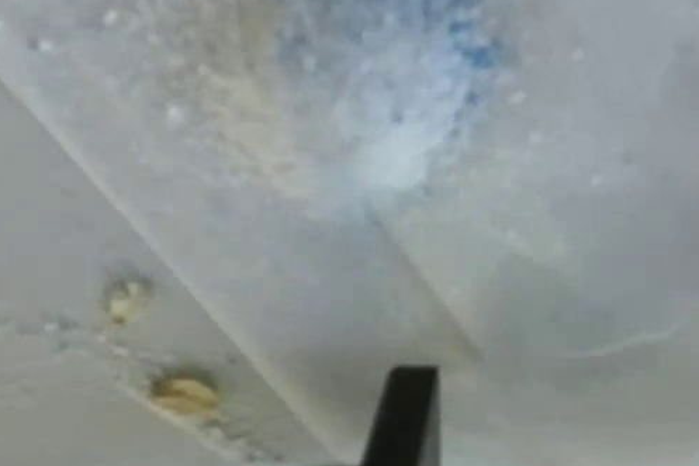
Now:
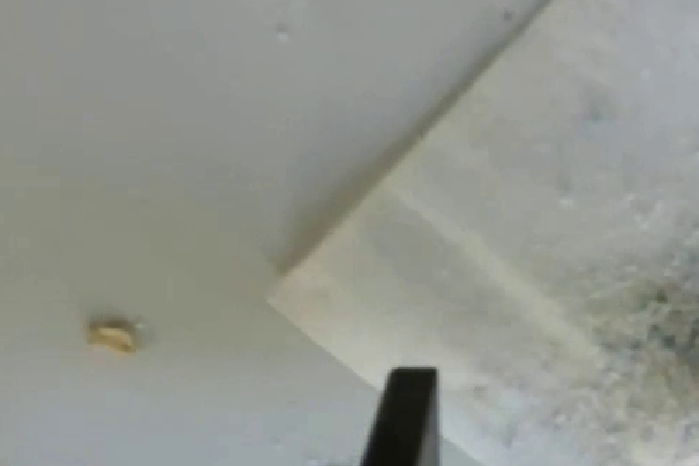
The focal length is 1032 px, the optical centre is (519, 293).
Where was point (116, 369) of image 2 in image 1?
out of view
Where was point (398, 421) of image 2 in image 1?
on the gripper
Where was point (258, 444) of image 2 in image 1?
out of view
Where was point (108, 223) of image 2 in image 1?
out of view
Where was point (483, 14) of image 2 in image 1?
out of view
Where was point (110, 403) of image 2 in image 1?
out of view
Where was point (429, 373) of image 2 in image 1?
on the gripper
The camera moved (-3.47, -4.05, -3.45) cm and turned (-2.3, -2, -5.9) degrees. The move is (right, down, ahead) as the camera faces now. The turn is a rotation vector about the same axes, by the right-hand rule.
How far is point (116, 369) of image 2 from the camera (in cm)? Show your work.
Same point in image 1: out of view, so can't triangulate
Depth ≈ 18.4 cm
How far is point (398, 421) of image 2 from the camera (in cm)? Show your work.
Same point in image 1: it moves with the camera, so can't triangulate
Depth ≈ 13.7 cm
